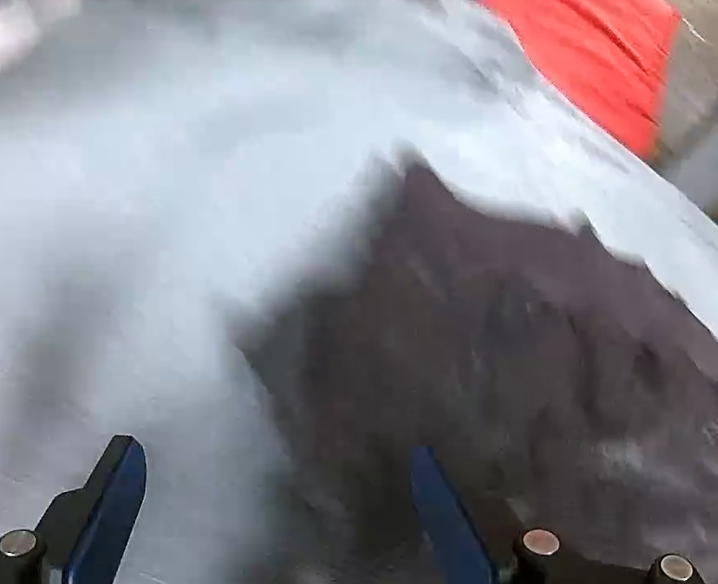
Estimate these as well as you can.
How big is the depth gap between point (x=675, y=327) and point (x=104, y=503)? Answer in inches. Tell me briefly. 9.8in more distance.
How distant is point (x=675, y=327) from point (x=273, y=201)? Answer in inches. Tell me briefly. Straight line: 12.0in.
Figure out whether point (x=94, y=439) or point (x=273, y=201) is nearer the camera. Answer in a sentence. That's point (x=94, y=439).
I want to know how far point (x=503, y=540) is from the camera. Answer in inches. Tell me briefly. Somewhere near 3.0in.
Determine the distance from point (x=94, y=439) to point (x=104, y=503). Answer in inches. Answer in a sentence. I'd say 3.9in.
